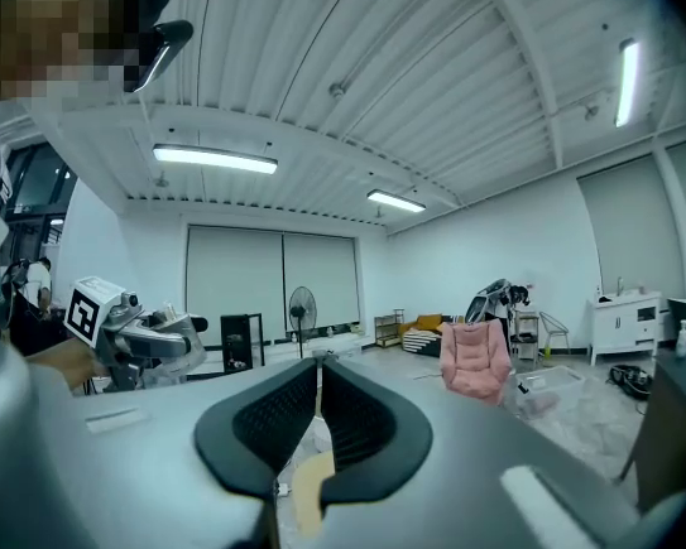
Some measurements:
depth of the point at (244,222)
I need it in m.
The camera is 3.108 m from the point at (244,222).
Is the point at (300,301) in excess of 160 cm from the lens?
Yep.
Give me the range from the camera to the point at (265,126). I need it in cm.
I'd say 139.3 cm.
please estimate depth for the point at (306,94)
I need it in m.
1.219 m or so.
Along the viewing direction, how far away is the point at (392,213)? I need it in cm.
Somewhere near 410.8 cm.
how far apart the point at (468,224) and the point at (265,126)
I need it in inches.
Estimated: 147.7 in.
